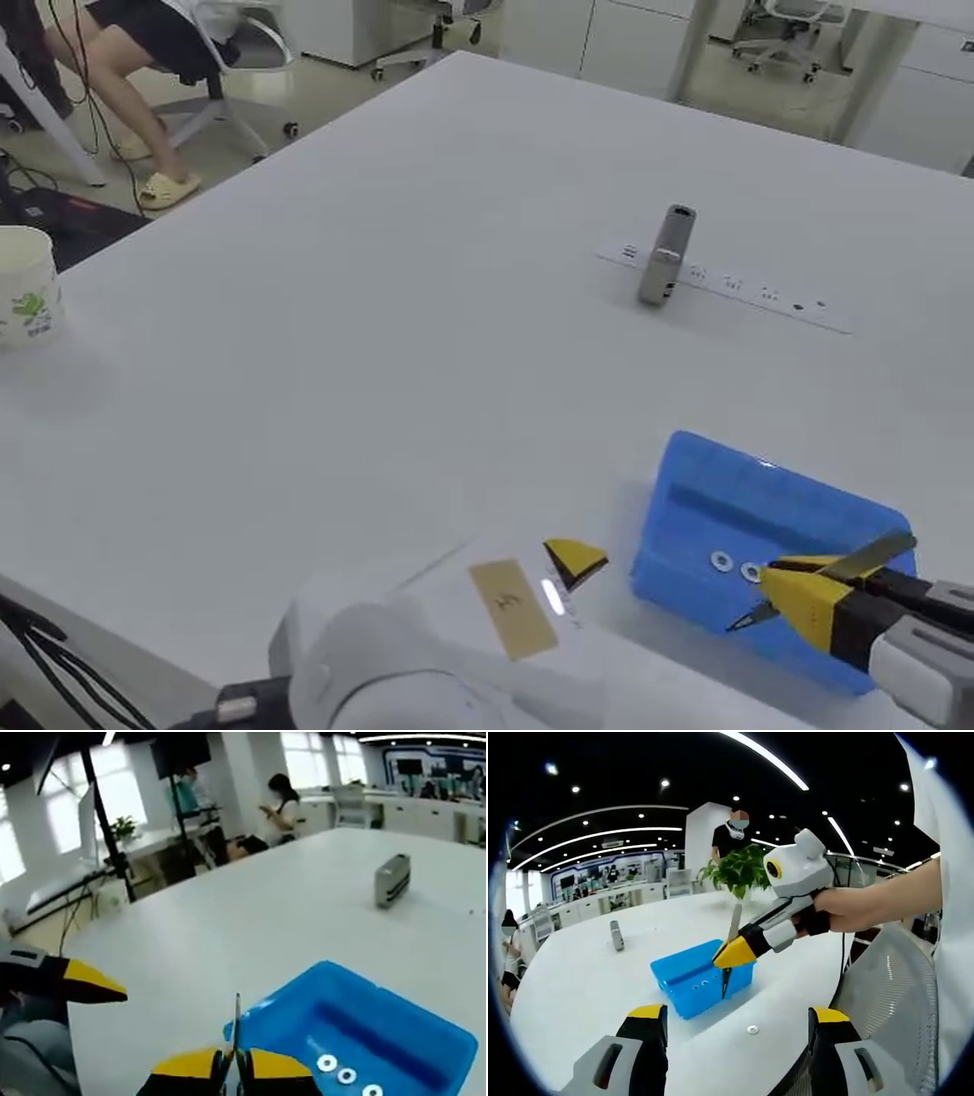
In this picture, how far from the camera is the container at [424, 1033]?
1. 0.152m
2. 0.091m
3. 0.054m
1
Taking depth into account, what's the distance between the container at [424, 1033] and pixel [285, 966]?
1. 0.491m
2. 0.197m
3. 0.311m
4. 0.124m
2
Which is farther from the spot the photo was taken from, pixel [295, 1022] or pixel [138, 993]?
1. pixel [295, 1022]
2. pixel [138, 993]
2
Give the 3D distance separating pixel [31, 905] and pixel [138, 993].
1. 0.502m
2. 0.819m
1
